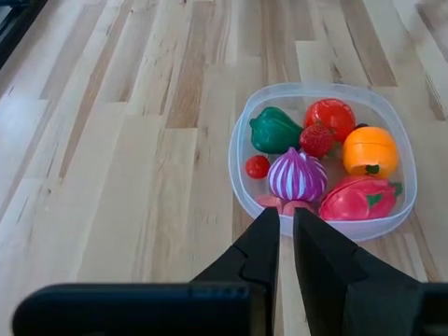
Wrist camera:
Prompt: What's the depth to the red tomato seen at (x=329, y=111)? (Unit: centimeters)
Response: 32.1 centimeters

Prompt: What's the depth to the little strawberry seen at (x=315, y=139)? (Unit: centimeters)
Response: 30.7 centimeters

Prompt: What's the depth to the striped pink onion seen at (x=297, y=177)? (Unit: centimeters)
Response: 28.4 centimeters

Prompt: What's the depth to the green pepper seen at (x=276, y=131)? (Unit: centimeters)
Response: 31.2 centimeters

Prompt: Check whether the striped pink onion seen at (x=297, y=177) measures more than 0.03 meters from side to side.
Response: yes

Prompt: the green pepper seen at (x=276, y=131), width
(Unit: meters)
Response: 0.052 meters

